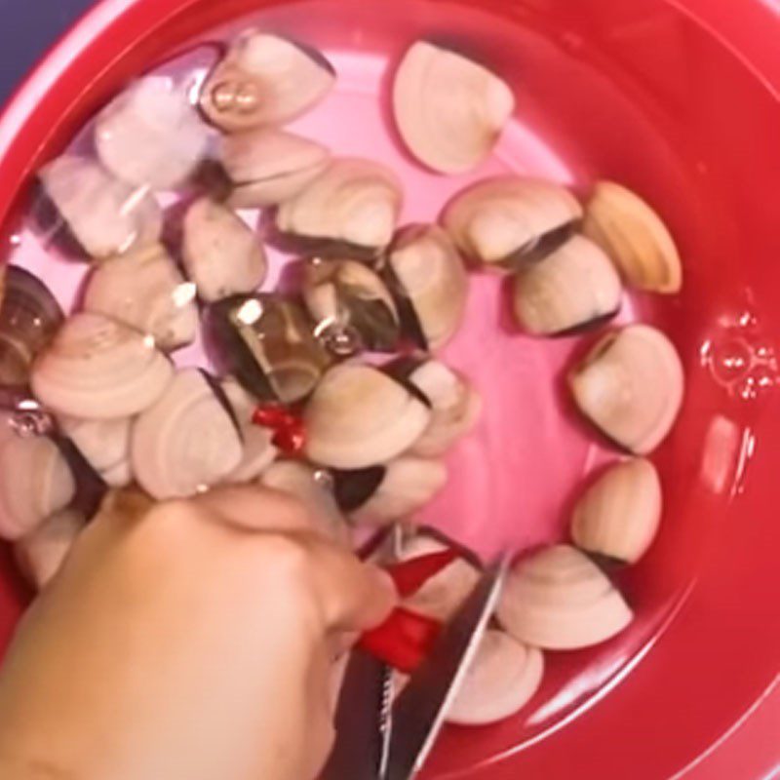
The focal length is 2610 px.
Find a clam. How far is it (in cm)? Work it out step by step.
Pixel: (99, 370)
Edge pixels: (32, 370), (173, 370)
Apparent size = 173 - 32 = 141 px
Physical size: about 4.2 cm
Distance from the camera = focal length * physical size / apparent size = 2610 * 4.2 / 141 = 77.7 cm
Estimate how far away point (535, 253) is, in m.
0.826
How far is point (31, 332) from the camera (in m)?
0.780
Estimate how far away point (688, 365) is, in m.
0.856
